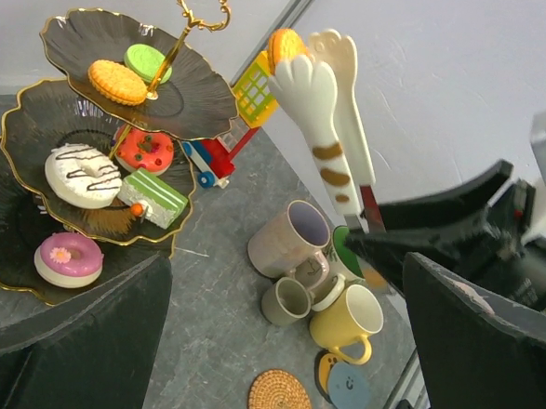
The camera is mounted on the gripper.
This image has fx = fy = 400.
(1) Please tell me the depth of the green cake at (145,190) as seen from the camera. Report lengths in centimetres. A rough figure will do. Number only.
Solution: 42
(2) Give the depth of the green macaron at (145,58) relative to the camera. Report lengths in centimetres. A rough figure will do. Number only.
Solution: 39
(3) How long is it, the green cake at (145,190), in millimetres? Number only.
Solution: 68
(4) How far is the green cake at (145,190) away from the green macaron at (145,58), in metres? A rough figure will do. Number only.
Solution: 0.13
